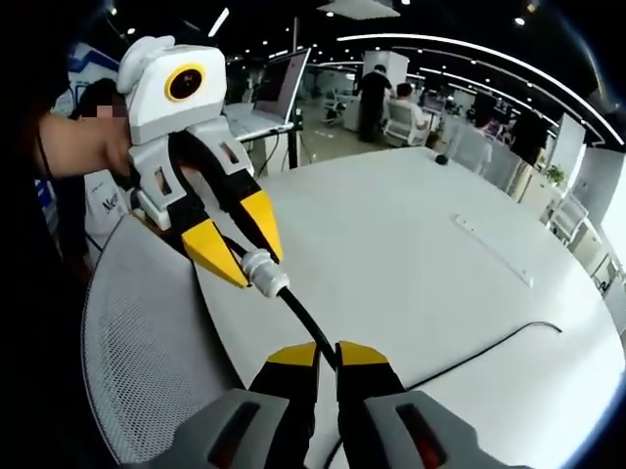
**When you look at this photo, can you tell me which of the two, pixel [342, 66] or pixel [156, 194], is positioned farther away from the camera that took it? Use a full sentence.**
Comparing how far pixel [342, 66] and pixel [156, 194] are from the camera, the farther is pixel [342, 66].

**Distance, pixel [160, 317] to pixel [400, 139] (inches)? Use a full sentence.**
The distance of pixel [160, 317] from pixel [400, 139] is about 110.9 in.

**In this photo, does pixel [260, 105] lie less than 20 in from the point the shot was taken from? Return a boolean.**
false

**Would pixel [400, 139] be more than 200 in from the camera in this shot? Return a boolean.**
false

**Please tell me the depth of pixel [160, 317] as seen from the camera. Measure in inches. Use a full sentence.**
The z-distance from the camera to pixel [160, 317] is 8.0 in.

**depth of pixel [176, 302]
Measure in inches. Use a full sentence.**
Pixel [176, 302] is at a depth of 9.9 in.

